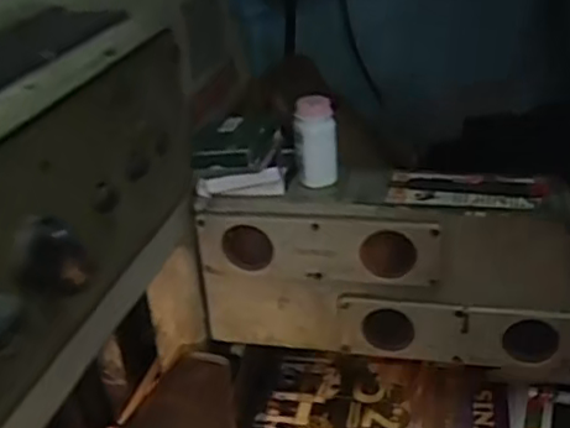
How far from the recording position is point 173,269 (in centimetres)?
74.9

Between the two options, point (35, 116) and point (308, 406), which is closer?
point (35, 116)

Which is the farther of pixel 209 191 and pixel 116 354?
pixel 116 354

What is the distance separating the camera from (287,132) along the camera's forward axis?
2.506 ft

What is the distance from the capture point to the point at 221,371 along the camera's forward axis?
75.6 cm

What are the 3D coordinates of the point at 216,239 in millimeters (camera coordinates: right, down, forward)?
(-66, 25, 732)

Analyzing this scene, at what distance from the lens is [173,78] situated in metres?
0.488

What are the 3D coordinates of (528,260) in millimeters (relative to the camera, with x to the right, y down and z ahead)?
(224, 42, 677)

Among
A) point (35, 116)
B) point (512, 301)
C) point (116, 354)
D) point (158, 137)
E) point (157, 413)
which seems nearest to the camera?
point (35, 116)

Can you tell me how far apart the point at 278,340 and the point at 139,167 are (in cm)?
39.4

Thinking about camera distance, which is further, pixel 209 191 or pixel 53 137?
pixel 209 191

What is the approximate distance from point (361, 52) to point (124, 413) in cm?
121.4

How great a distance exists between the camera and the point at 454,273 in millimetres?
692

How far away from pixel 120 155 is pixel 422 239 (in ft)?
1.131

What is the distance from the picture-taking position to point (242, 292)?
2.486 feet

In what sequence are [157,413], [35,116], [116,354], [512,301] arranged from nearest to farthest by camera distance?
[35,116] < [512,301] < [157,413] < [116,354]

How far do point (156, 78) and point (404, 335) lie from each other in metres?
0.397

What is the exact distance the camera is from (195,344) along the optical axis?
31.20 inches

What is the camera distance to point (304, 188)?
737mm

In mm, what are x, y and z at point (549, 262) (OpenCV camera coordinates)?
(243, 45, 676)

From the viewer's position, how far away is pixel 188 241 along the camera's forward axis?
29.05 inches

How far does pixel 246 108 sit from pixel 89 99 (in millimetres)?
421

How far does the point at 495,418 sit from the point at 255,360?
29.6cm
